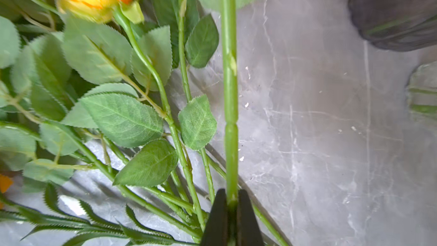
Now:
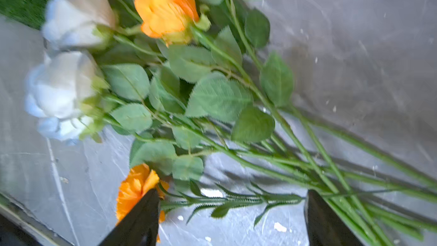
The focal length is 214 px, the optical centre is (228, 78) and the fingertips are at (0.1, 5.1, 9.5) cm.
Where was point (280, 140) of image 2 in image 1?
[177, 172]
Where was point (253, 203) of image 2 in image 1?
[119, 236]
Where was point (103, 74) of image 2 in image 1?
out of view
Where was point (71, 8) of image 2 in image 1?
out of view
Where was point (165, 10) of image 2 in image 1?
out of view
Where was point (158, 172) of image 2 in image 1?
out of view
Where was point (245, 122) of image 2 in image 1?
[140, 164]
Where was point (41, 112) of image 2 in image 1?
out of view
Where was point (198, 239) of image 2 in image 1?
out of view
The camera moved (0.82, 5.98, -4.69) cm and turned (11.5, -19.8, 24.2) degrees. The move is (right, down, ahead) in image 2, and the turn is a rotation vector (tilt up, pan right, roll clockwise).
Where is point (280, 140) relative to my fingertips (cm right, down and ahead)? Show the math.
Match in image 1: (177, 172)
Lens distortion: small
Without the rotation = (177, 172) rotated by (-11.5, 19.8, -24.2) degrees = (307, 228)
Shift in y = 228 − 140 = 88 px
Pixels from centre = 228 − 78 = 150 px
Depth = (focal length × move down − pixels from centre × move ahead) ÷ shift = (214 × 5.98 − 150 × (-4.69)) ÷ 88 = (1279.72 − (-703.5)) ÷ 88 = 1983.22 ÷ 88 = 22.5 cm
Right of the camera ≈ 5.5 cm
Down from the camera ≈ 6.0 cm
Offset = (right, down, depth) − fingertips = (5.5, 6.0, 22.5) − (0.1, 5.1, 9.5) = (5.4, 0.9, 13.0) cm
Between the fingers? no
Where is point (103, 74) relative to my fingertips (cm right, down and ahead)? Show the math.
Match in image 1: out of view, so can't triangulate
Estimated depth ≈ 22.1 cm
Right of the camera = (x − centre x) × depth ÷ focal length = (103 − 228) × 22.1 ÷ 214 = -12.9 cm
Down from the camera = (y − centre y) × depth ÷ focal length = (74 − 78) × 22.1 ÷ 214 = -0.4 cm
Offset = (right, down, depth) − fingertips = (-12.9, -0.4, 22.1) − (0.1, 5.1, 9.5) = (-13.0, -5.5, 12.6) cm
Between the fingers? no
